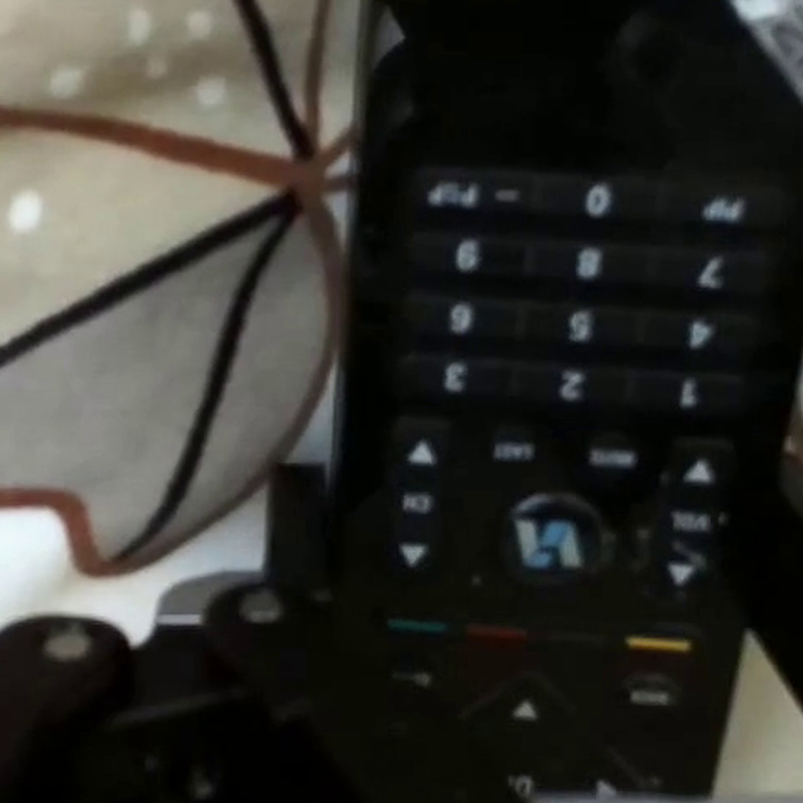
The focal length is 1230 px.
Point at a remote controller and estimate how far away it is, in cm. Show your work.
Location: (610, 79)
Endpoints: (345, 347), (797, 380)
Apparent size = √((797 − 345)² + (380 − 347)²) = 453 px
Real size ≈ 5.1 cm
Distance = focal length × real size ÷ apparent size = 1230 × 5.1 ÷ 453 = 13.8 cm
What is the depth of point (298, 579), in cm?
13.1
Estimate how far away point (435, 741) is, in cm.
9.5
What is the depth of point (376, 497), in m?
0.143
